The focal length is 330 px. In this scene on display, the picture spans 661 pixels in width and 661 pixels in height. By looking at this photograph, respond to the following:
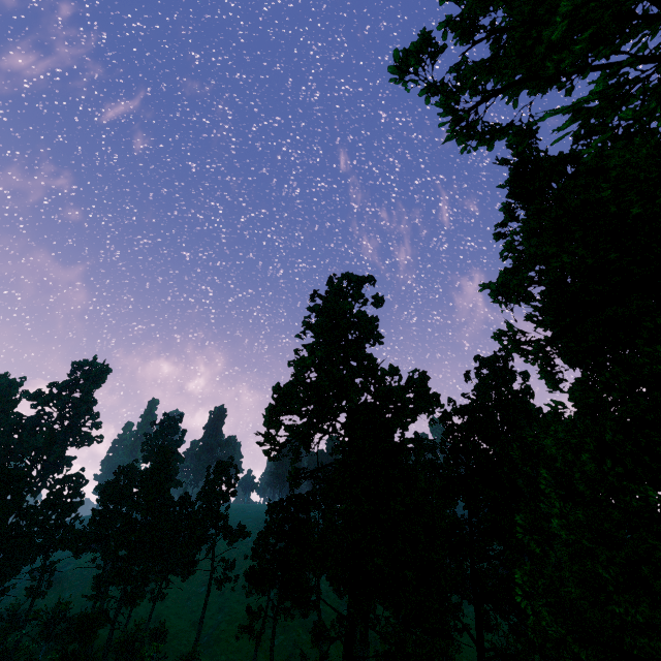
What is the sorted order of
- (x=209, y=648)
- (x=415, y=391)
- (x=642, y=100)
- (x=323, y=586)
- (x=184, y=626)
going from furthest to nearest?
(x=323, y=586) > (x=184, y=626) > (x=209, y=648) > (x=415, y=391) > (x=642, y=100)

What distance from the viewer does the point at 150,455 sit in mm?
70750

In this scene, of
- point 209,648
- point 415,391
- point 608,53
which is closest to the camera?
point 608,53

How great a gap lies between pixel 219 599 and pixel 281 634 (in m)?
20.8

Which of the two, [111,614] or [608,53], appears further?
[111,614]

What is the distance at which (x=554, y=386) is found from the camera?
10.4m

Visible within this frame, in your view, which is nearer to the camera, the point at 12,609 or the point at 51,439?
the point at 12,609

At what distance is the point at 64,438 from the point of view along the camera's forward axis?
7850cm

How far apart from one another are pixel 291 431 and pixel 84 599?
259 ft

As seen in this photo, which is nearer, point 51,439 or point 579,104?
point 579,104

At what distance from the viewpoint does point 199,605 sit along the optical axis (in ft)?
234

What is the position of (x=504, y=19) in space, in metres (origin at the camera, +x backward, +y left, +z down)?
(-14.03, -7.39, -13.22)

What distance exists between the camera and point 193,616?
68250 mm

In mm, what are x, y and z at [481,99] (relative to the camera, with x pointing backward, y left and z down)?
(-9523, -4360, -6652)

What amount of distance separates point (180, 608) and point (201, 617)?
2572 centimetres

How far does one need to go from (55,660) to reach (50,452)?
53953 millimetres

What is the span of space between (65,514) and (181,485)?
810 inches

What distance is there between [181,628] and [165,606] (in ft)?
28.4

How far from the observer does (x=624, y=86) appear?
7.68 metres

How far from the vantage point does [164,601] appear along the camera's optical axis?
71.8 m

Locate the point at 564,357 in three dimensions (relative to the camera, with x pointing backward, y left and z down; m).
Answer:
(-10.01, -7.08, 0.83)

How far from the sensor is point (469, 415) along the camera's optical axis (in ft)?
91.2

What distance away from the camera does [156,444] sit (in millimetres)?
75062
